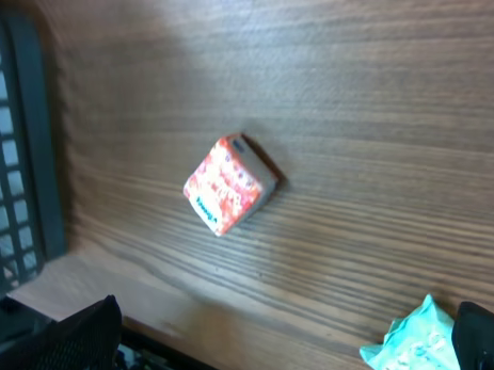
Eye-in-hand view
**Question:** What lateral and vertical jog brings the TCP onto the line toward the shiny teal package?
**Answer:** 8.8 centimetres right; 13.4 centimetres down.

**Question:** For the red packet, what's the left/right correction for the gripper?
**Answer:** 4.7 centimetres left.

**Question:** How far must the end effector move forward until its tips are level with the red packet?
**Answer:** 18.4 centimetres.

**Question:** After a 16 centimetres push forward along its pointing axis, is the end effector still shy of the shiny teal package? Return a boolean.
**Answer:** False

